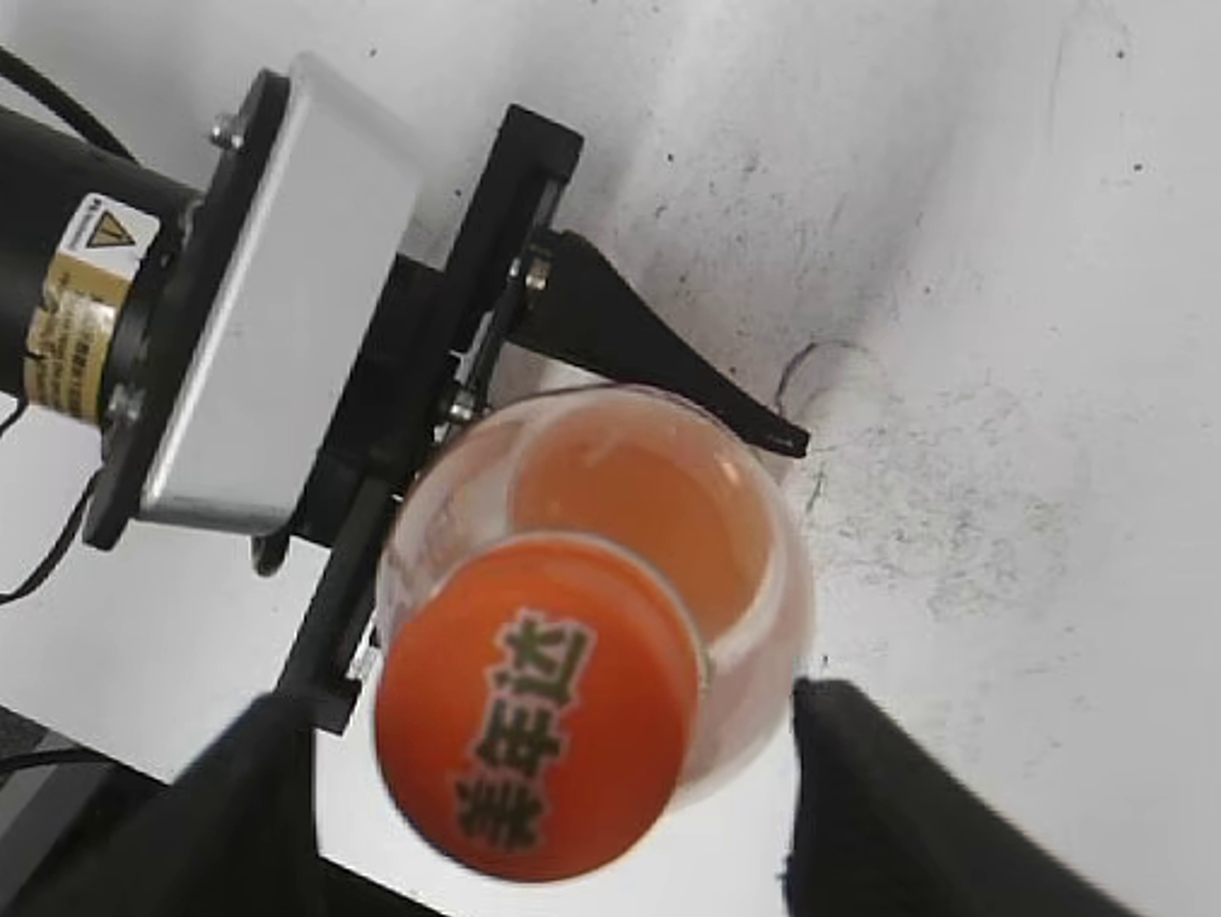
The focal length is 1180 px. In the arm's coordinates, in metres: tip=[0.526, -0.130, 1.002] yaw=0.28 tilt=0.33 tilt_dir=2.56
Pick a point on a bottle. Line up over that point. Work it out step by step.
Bottle: pixel (594, 577)
Where the gripper would land: (555, 783)
Gap right in the image: about 0.006 m
Gap up in the image: about 0.024 m
Image right, in the arm's axes = (cos(yaw), sin(yaw)) = (cos(0.28), sin(0.28)) = (0.961, 0.276)
Image up, in the arm's axes = (-sin(yaw), cos(yaw)) = (-0.276, 0.961)
Move = gap right * image right + gap up * image up = 0.006 * (0.961, 0.276) + 0.024 * (-0.276, 0.961) = (-0.001, 0.025) m
Target = tip + move = (0.526, -0.130) + (-0.001, 0.025) = (0.525, -0.105) m
Length of the move = sqrt((-0.001)^2 + 0.025^2) = 0.025 m
Lined up before the move (within 0.02 m)? 0.025 >= 0.02, so no
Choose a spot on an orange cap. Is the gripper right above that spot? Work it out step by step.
Orange cap: pixel (541, 686)
Where the gripper would land: (555, 783)
Gap right in the image: about 0.002 m
Gap up in the image: about 0.016 m
Image right, in the arm's axes = (cos(yaw), sin(yaw)) = (cos(0.28), sin(0.28)) = (0.961, 0.276)
Image up, in the arm's axes = (-sin(yaw), cos(yaw)) = (-0.276, 0.961)
Move = gap right * image right + gap up * image up = 0.002 * (0.961, 0.276) + 0.016 * (-0.276, 0.961) = (-0.002, 0.016) m
Target = tip + move = (0.526, -0.130) + (-0.002, 0.016) = (0.524, -0.114) m
Length of the move = sqrt((-0.002)^2 + 0.016^2) = 0.016 m
Lined up (within 0.02 m)? 0.016 < 0.02, so yes
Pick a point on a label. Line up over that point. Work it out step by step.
Label: pixel (107, 240)
Where the gripper would land: (555, 783)
Gap right in the image: about -0.107 m
Gap up in the image: about 0.063 m
Image right, in the arm's axes = (cos(yaw), sin(yaw)) = (cos(0.28), sin(0.28)) = (0.961, 0.276)
Image up, in the arm's axes = (-sin(yaw), cos(yaw)) = (-0.276, 0.961)
Move = gap right * image right + gap up * image up = -0.107 * (0.961, 0.276) + 0.063 * (-0.276, 0.961) = (-0.120, 0.031) m
Target = tip + move = (0.526, -0.130) + (-0.120, 0.031) = (0.406, -0.099) m
Length of the move = sqrt((-0.120)^2 + 0.031^2) = 0.124 m
Lined up before the move (within 0.02 m)? 0.124 >= 0.02, so no
